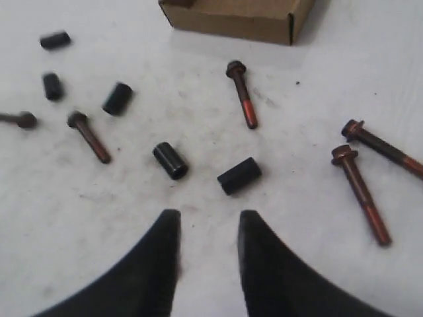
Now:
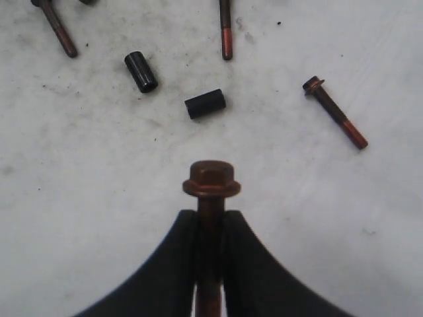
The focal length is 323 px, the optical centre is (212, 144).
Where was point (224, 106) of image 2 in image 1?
[260, 174]
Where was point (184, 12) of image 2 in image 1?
[203, 98]
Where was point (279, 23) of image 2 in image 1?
[298, 83]
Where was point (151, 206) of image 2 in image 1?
[200, 307]
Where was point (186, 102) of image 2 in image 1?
[218, 178]
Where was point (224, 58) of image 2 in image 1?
[250, 127]
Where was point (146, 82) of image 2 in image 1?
[175, 168]
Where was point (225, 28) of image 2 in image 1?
[244, 100]
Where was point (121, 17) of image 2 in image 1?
[147, 117]
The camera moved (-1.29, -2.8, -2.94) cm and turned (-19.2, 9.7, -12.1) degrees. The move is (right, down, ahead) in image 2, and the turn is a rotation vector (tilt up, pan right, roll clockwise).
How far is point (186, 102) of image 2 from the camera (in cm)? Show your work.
Same point in image 1: (218, 178)
Lens distortion: small
Without the rotation = (218, 178) rotated by (19.2, -9.7, 12.1) degrees = (167, 63)
Shift in y = 63 - 102 = -39 px
Pixels from centre = 63 - 144 = -81 px
Depth = (focal length * move down - pixels from centre * move ahead) / shift = (323 * (-2.8) - (-81) * (-2.94)) / (-39) = (-904.4 - 238.14) / (-39) = -1142.54 / (-39) = 29.3 cm
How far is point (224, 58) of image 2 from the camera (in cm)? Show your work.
Same point in image 1: (250, 127)
Lens distortion: small
Without the rotation = (250, 127) rotated by (19.2, -9.7, 12.1) degrees = (211, 16)
Shift in y = 16 - 58 = -42 px
Pixels from centre = 16 - 144 = -128 px
Depth = (focal length * move down - pixels from centre * move ahead) / shift = (323 * (-2.8) - (-128) * (-2.94)) / (-42) = (-904.4 - 376.32) / (-42) = -1280.72 / (-42) = 30.5 cm
